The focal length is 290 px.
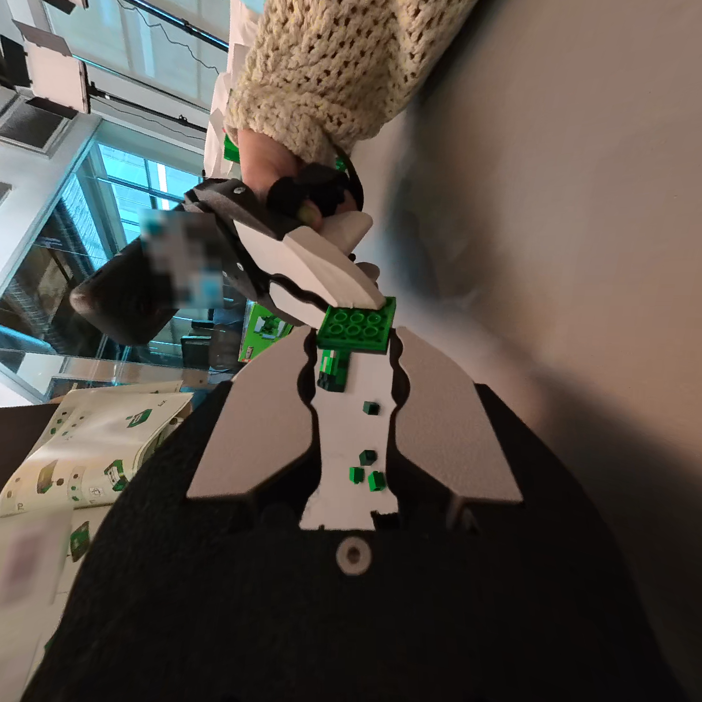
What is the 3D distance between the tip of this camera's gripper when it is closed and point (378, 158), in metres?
0.229

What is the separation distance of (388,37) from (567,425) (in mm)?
230

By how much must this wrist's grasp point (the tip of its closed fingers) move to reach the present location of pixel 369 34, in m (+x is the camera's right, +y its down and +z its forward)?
(0.010, -0.175, 0.027)

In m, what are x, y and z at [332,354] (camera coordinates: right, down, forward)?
(-0.018, 0.003, 0.280)

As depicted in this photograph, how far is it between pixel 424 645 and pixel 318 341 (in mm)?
104

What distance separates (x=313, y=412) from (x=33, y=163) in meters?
4.366

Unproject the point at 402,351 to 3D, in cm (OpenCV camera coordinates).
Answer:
(1.9, 0.0, 11.0)

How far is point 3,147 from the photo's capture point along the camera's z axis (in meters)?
2.698

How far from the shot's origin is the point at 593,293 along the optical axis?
0.326 feet

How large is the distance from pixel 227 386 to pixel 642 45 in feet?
0.572

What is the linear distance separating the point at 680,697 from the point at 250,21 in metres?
0.818

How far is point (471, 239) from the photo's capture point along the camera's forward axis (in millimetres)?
155

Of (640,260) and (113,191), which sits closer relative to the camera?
(640,260)

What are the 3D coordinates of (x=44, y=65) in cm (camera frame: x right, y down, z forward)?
(-143.0, -133.0, 137.4)

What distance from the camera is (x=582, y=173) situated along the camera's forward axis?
4.26 inches

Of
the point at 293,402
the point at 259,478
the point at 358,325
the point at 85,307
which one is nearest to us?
the point at 259,478

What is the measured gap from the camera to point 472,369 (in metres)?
0.143

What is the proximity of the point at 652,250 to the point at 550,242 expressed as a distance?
3.3cm

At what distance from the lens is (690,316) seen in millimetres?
78

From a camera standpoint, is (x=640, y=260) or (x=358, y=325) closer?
(x=640, y=260)

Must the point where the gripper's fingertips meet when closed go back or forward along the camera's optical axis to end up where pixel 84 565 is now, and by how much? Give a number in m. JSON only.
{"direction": "back", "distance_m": 0.093}

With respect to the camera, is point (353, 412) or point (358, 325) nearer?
point (358, 325)

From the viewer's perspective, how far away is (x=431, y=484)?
0.214 ft

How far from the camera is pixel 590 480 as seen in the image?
3.63 inches

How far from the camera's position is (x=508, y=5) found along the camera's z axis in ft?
0.509

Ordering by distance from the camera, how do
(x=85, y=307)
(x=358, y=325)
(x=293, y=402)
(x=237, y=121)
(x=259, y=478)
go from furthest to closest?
(x=237, y=121)
(x=85, y=307)
(x=358, y=325)
(x=293, y=402)
(x=259, y=478)

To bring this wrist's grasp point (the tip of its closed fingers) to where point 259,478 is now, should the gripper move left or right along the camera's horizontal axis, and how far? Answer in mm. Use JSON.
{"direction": "left", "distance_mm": 20}
